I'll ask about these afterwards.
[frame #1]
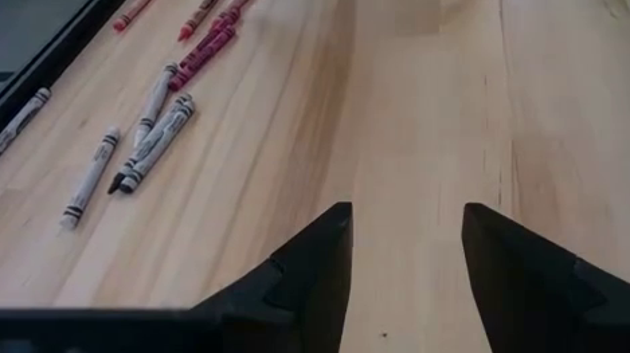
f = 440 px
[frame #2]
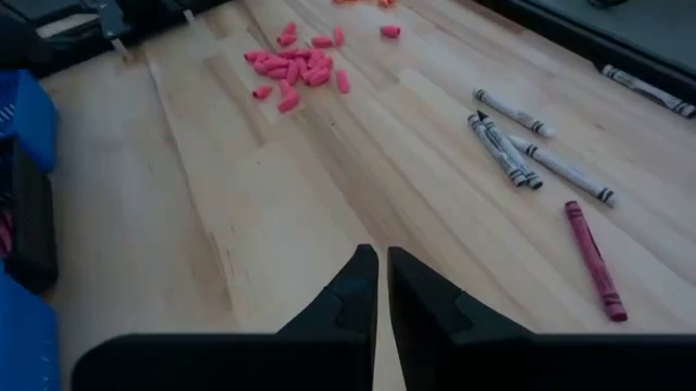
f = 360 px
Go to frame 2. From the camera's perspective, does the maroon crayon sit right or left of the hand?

right

